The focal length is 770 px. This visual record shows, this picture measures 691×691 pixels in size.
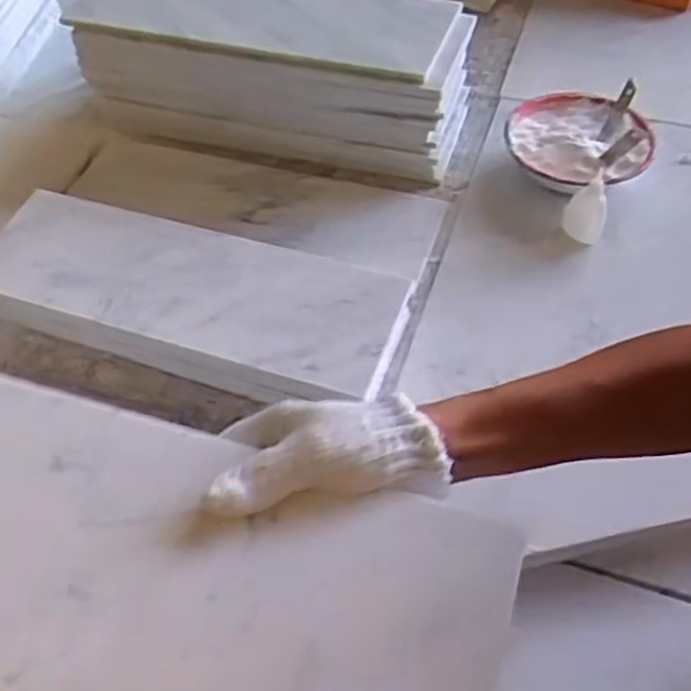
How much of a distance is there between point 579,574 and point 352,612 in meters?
0.34

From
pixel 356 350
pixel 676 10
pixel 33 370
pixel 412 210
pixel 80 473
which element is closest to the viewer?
pixel 80 473

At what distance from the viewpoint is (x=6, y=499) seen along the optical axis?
408mm

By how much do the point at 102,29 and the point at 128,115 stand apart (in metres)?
0.13

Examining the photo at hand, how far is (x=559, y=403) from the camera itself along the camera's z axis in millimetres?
416

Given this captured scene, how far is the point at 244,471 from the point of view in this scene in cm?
38.9

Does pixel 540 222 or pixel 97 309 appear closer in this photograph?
pixel 97 309

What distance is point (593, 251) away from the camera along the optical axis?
844 millimetres

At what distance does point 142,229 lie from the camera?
0.81m

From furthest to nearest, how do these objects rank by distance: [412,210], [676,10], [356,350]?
[676,10] > [412,210] > [356,350]

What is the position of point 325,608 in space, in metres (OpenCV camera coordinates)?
(-0.009, 0.121, 0.360)

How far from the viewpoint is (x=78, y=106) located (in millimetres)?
1006

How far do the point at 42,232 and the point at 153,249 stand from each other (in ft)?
0.42

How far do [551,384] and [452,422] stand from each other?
6.0 cm

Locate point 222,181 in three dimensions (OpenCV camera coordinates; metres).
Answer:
(-0.150, -0.200, 0.926)

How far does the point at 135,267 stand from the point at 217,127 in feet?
0.85

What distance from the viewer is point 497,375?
742 millimetres

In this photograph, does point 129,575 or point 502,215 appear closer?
point 129,575

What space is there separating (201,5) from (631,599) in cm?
73.9

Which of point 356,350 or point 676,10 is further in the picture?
point 676,10

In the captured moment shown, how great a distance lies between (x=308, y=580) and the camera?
36.6 centimetres

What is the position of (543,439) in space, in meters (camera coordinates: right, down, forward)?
(0.107, 0.051, 0.422)

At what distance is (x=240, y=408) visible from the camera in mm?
752
